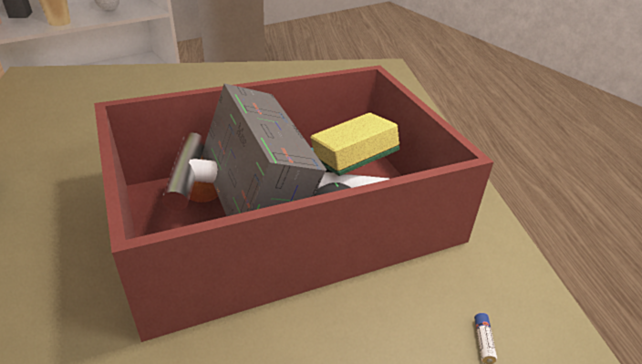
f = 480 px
**Question:** Can you tell how far the sponge at <356, 143> is from the camera?
**Answer:** 54.3 centimetres

**Question:** What's the distance from my viewpoint to the box at <258, 153>?
**Answer:** 45.6 centimetres

**Question:** Say the depth of the battery at <485, 338>.
**Answer:** 45.5 centimetres

**Question:** Which is closer: point <271, 224>, point <411, 244>?
**Answer:** point <271, 224>

**Question:** Depth check: is point <547, 152> in front of point <202, 208> from the camera's point of view? (Y/N)
**Answer:** N

**Question:** What's the camera's distance to point <199, 263>?
**Answer:** 42.8 centimetres

**Question:** Depth estimate for point <46, 253>, please.
**Answer:** 54.5 centimetres

**Question:** I'd like the distance from the camera to point <409, 211>.
**Answer:** 50.2 centimetres

